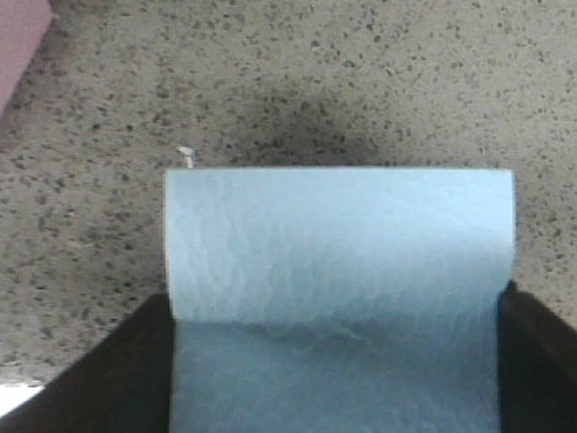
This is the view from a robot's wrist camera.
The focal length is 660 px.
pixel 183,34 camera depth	0.230 m
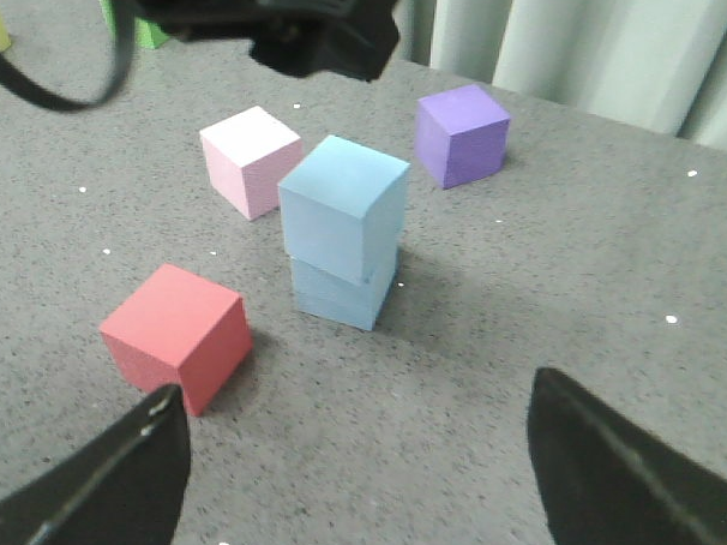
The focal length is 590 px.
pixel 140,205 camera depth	0.511 m
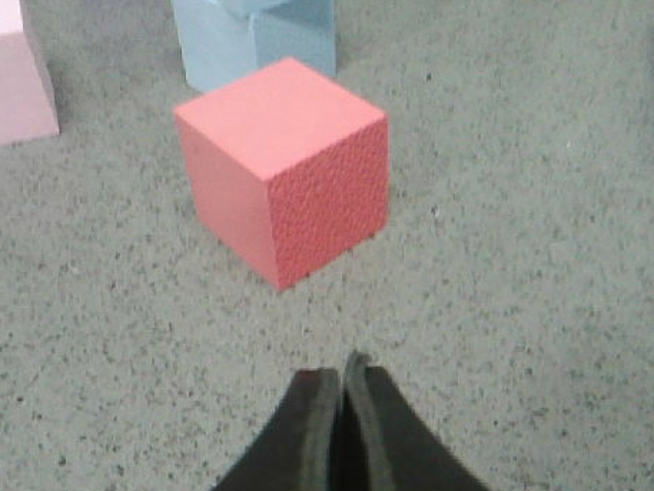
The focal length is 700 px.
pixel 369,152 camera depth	0.276 m
